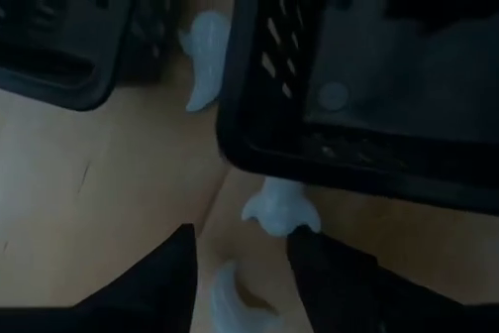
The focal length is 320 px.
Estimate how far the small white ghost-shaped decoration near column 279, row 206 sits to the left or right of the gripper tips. Probably 0.9 centimetres right.
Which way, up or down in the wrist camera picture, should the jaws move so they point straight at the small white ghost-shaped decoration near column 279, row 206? Head up to aim at the small white ghost-shaped decoration near column 279, row 206.
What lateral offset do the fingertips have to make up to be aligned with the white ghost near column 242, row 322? From here, 0.3 centimetres left.
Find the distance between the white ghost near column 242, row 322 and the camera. I'd say 11.3 centimetres.
